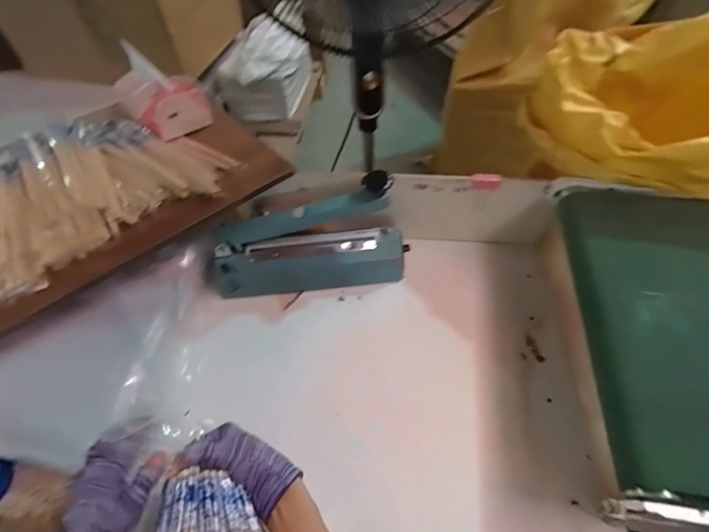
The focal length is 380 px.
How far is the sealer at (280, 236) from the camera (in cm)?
60.2
